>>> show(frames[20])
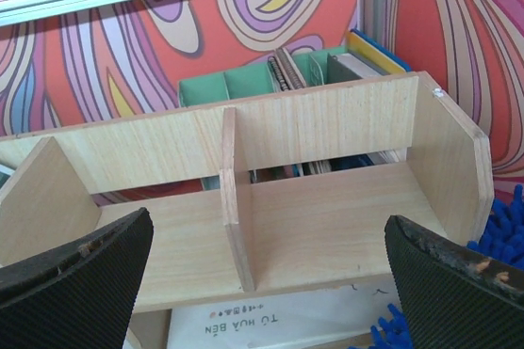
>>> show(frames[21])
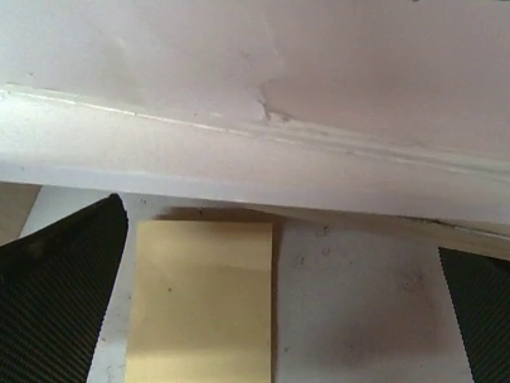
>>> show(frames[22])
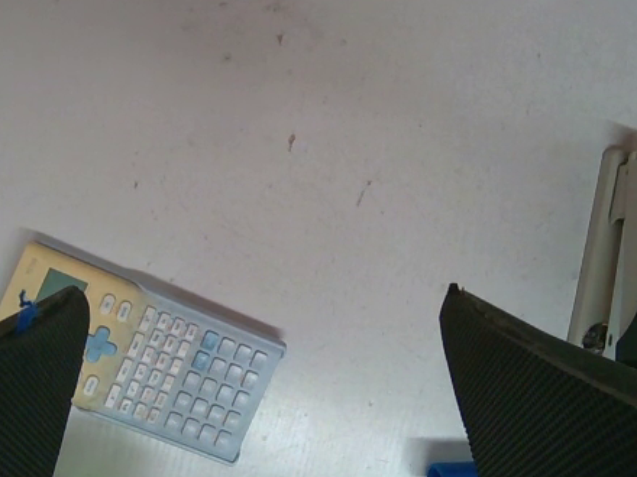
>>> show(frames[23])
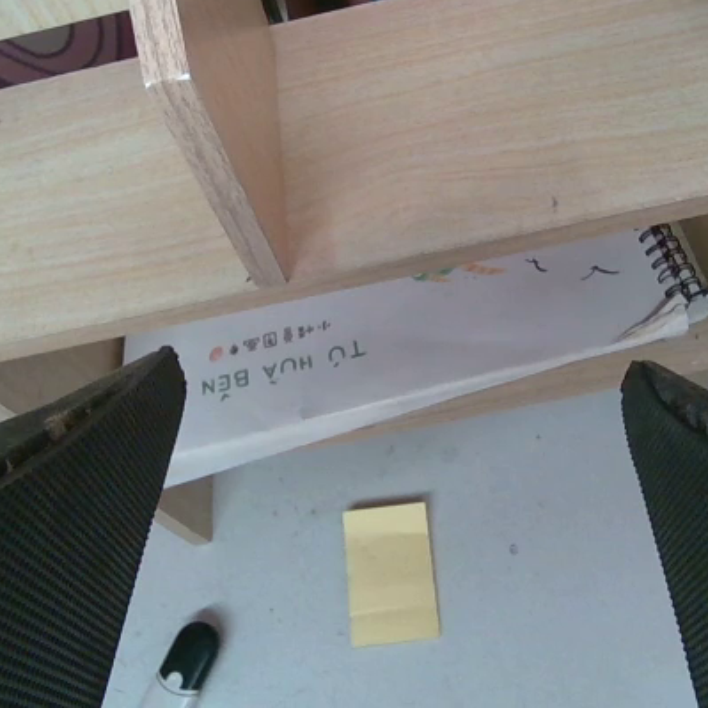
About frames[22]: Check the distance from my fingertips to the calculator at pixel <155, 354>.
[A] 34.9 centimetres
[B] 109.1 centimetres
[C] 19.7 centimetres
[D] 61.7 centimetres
[C] 19.7 centimetres

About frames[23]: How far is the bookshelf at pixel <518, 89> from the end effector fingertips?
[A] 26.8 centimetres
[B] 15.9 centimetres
[B] 15.9 centimetres

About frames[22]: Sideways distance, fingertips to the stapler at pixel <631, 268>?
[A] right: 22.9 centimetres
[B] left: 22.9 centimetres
[A] right: 22.9 centimetres

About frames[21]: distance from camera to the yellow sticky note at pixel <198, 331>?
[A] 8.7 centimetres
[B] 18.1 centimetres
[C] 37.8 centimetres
[B] 18.1 centimetres

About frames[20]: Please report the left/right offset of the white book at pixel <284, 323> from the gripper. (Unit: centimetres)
right: 1.4 centimetres

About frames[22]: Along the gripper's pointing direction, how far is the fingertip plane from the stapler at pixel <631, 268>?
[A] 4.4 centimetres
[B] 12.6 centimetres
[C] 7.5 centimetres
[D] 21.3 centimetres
[B] 12.6 centimetres

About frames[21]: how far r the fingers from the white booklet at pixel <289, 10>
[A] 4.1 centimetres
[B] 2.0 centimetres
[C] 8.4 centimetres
[C] 8.4 centimetres

